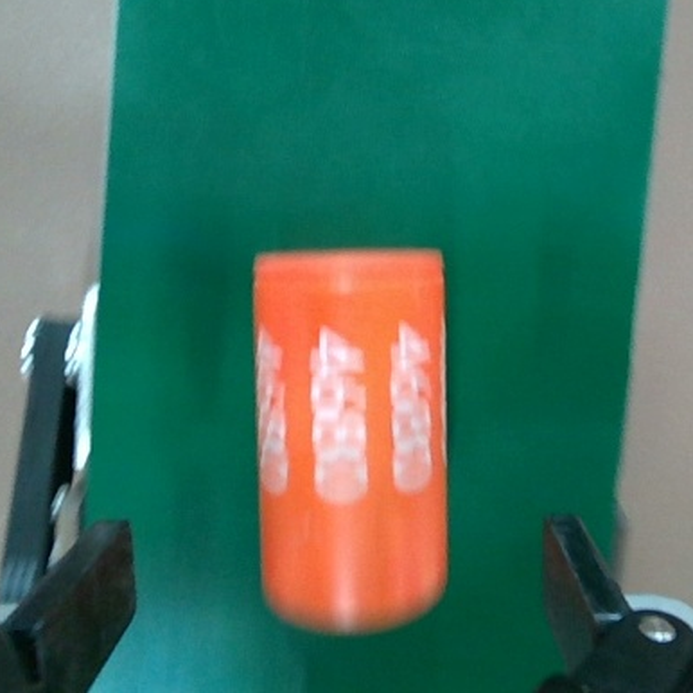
the orange cylinder @ <350, 320> real-world length (inches): 3
distance camera to the orange cylinder @ <350, 320> (inches): 6
